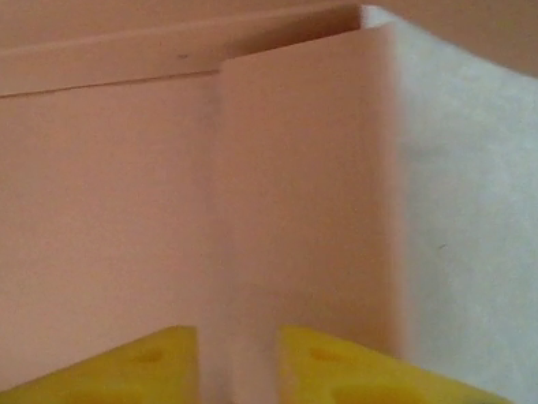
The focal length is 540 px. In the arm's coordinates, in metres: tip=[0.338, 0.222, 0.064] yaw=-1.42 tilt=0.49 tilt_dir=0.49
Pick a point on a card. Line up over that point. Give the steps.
Card: pixel (71, 219)
Spot straight below the gripper: (269, 282)
Error right in the picture ≈ -0.057 m
Error up in the picture ≈ 0.017 m
Picture right, in the arm's axes = (cos(yaw), sin(yaw)) = (cos(-1.42), sin(-1.42)) = (0.150, -0.989)
Picture up, in the arm's axes = (-sin(yaw), cos(yaw)) = (0.989, 0.150)
Move = error right × picture right + error up × picture up = -0.057 × (0.150, -0.989) + 0.017 × (0.989, 0.150) = (0.008, 0.059) m
Goal = tip + move = (0.338, 0.222) + (0.008, 0.059) = (0.346, 0.281) m
Distance to move = √(0.008² + 0.059²) = 0.060 m
Lined up already (within 0.02 m)? 0.060 ≥ 0.02, so no
